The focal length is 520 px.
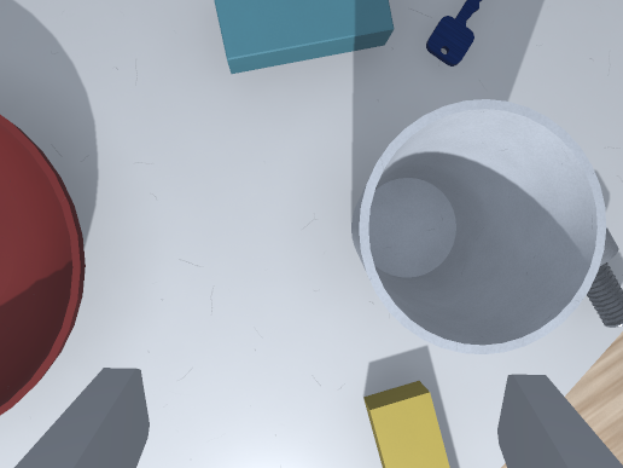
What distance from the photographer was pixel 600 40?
268 millimetres

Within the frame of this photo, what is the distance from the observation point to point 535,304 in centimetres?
17.6

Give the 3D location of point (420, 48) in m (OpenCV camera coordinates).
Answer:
(0.055, -0.092, 0.262)

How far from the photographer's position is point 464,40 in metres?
0.259

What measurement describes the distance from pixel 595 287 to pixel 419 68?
0.452 ft

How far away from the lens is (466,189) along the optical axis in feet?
0.776

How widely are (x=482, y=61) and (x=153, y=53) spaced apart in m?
0.162

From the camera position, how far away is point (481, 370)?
10.47 inches

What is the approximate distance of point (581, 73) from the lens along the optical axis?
0.877 feet

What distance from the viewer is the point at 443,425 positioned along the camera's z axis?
0.265 meters

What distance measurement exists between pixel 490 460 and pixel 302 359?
11.3cm

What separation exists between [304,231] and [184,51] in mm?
105

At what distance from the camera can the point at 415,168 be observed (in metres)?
0.239

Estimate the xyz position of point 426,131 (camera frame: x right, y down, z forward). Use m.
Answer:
(0.038, -0.034, 0.170)
